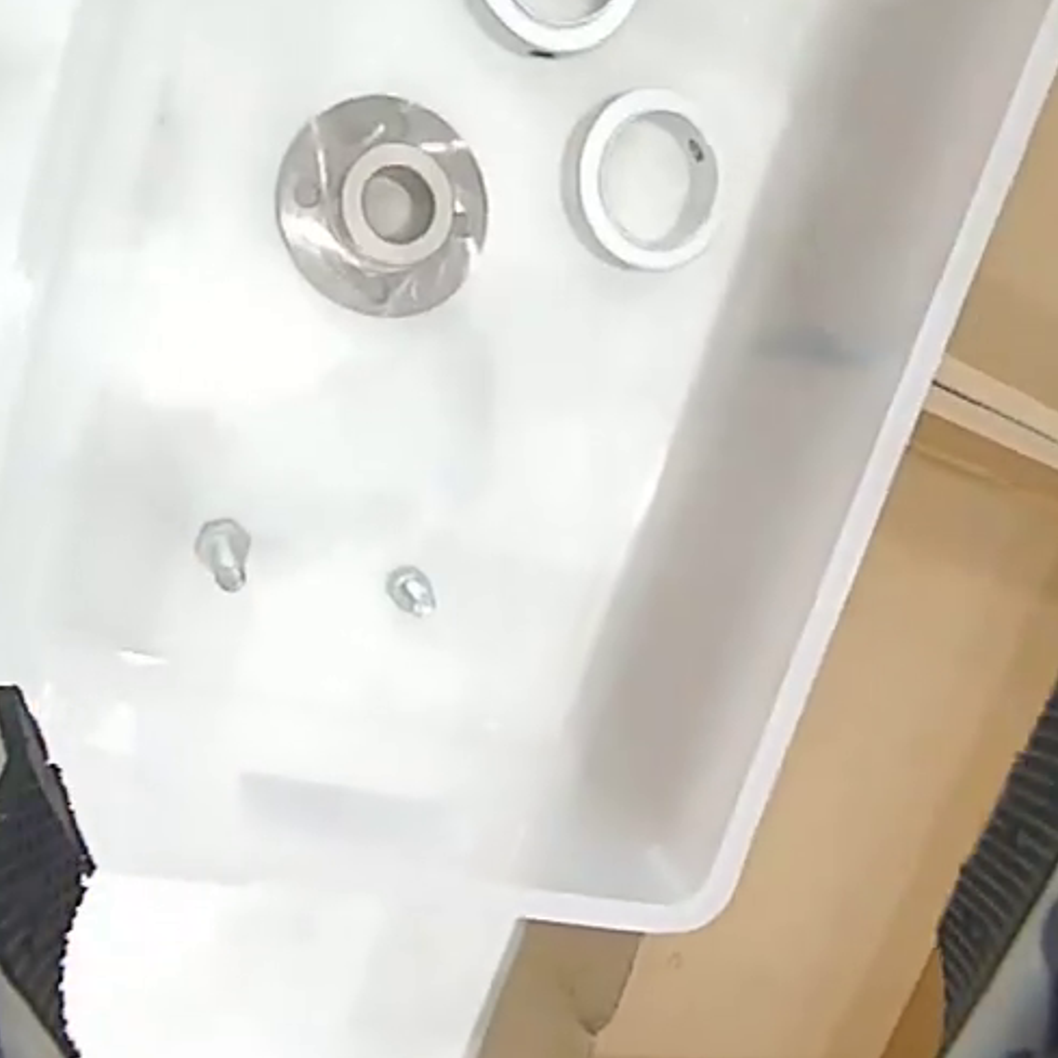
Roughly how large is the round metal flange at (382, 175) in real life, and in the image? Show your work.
Physical size ≈ 5.6 cm
Edge pixels: (382, 96), (382, 316)
Size in the image = 316 - 96 = 220 px
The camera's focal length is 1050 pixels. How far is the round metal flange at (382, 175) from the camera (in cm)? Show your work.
Distance from the camera = focal length × physical size / size in the image = 1050 × 5.6 / 220 = 26.7 cm
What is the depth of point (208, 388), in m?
0.28
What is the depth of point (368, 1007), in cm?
36.6
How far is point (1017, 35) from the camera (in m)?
0.24
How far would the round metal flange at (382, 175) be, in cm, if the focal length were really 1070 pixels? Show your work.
Distance from the camera = focal length × physical size / size in the image = 1070 × 5.6 / 220 = 27.2 cm
